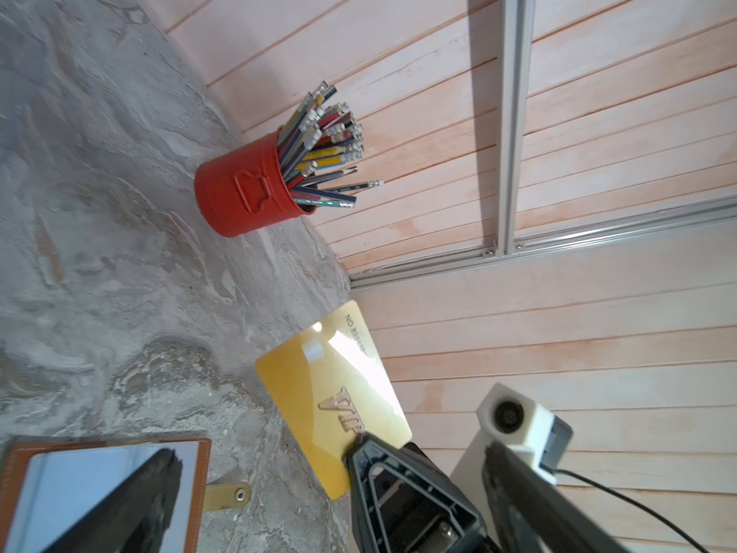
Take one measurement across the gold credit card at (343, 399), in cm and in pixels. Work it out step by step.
Physical size ≈ 5.5 cm
Edge pixels: (291, 429), (386, 375)
Size in the image = √((386 − 291)² + (429 − 375)²) = 109 px
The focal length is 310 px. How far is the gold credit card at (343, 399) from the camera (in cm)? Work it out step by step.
Depth = focal length × physical size / size in the image = 310 × 5.5 / 109 = 15.6 cm
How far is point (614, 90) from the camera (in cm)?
44.4
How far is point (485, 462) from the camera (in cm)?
9.3
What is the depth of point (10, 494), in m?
0.180
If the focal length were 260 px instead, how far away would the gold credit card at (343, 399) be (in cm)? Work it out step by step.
Depth = focal length × physical size / size in the image = 260 × 5.5 / 109 = 13.1 cm
